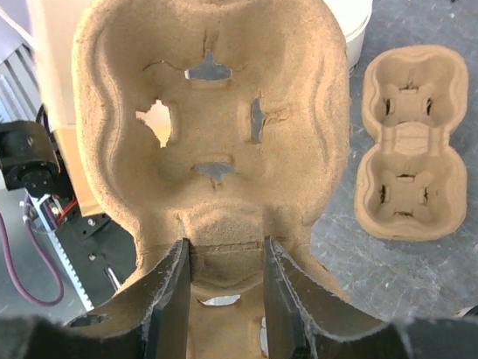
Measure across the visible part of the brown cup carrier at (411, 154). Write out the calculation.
True size ≈ 21.6 cm
Endpoints: (409, 240), (414, 46)
Apparent size = √((414 - 409)² + (240 - 46)²) = 194 px
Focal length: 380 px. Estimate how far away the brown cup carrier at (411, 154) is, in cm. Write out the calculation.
Distance from the camera = focal length · true size / apparent size = 380 · 21.6 / 194 = 42.3 cm
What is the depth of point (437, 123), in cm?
42.0
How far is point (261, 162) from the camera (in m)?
0.174
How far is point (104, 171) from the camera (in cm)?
14.1
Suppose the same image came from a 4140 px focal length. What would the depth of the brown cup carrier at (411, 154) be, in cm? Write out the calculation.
Distance from the camera = focal length · true size / apparent size = 4140 · 21.6 / 194 = 460.9 cm
